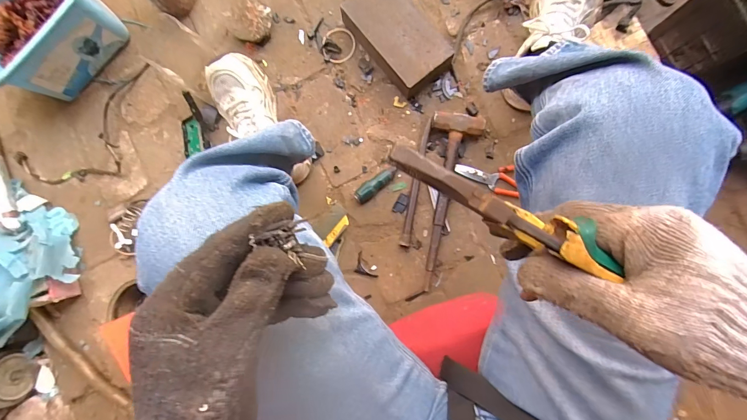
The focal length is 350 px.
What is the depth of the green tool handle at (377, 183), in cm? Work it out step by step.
Edges: (356, 200), (396, 168)
Physical size ≈ 10.3 cm
Size in pixels = sqrt((396 - 356)^2 + (200 - 168)^2) = 51 px
Distance from the camera = focal length * physical size / size in pixels = 350 * 10.3 / 51 = 70.7 cm
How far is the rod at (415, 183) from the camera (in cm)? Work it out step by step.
Edges: (426, 122), (404, 248)
Physical size ≈ 25.2 cm
Size in pixels = sqrt((426 - 404)^2 + (248 - 122)^2) = 128 px
Distance from the camera = focal length * physical size / size in pixels = 350 * 25.2 / 128 = 68.9 cm
